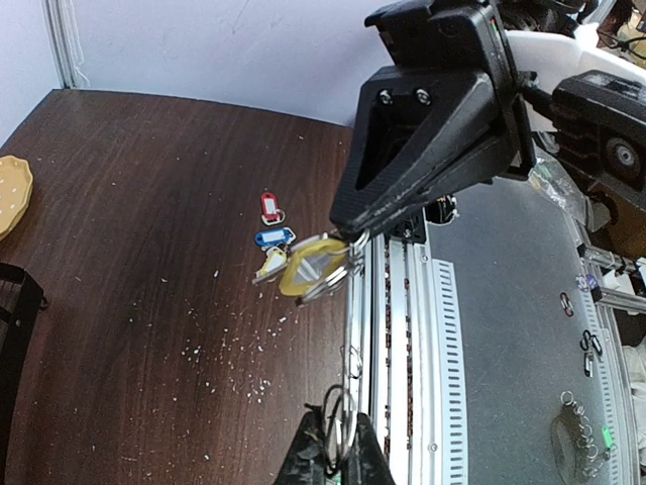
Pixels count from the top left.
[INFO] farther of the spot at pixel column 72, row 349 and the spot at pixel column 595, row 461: spot at pixel column 595, row 461
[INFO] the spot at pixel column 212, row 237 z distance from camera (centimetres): 44
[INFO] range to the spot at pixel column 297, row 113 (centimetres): 67
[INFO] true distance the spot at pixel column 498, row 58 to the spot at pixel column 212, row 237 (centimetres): 41
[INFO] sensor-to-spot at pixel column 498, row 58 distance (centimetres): 11
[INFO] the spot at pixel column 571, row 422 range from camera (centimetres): 41
